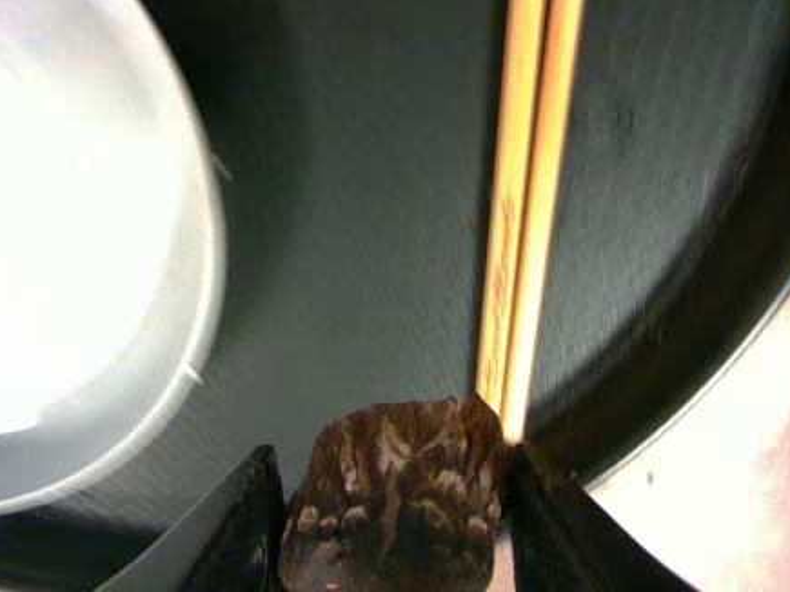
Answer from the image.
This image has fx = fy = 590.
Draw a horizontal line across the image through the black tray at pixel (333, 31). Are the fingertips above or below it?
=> below
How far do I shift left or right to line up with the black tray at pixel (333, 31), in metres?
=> left: 0.016 metres
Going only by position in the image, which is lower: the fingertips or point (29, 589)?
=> point (29, 589)
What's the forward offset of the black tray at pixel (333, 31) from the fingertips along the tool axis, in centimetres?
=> 8.2 centimetres
